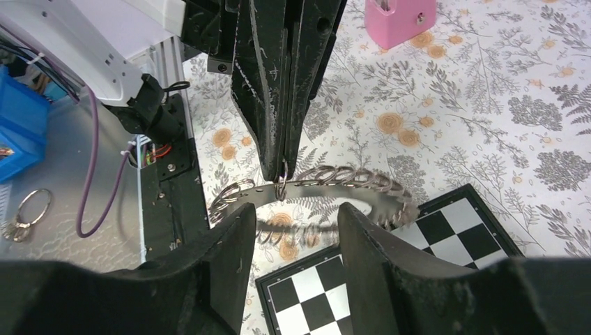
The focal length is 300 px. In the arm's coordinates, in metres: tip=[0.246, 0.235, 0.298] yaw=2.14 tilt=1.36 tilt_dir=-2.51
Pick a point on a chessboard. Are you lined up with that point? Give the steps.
Chessboard: at (456, 232)
Where the gripper would land if lowered straight down: (360, 281)
Error right in the image: about 0.125 m
Error up in the image: about 0.051 m
Image right, in the arm's axes = (cos(yaw), sin(yaw)) = (cos(2.14), sin(2.14)) = (-0.539, 0.842)
Image up, in the arm's axes = (-sin(yaw), cos(yaw)) = (-0.842, -0.539)
Move = error right * image right + error up * image up = 0.125 * (-0.539, 0.842) + 0.051 * (-0.842, -0.539) = (-0.110, 0.078) m
Goal = tip + move = (0.246, 0.235) + (-0.110, 0.078) = (0.136, 0.313) m
Distance to move = sqrt((-0.110)^2 + 0.078^2) = 0.135 m
Lined up (within 0.02 m)? 0.135 >= 0.02, so no
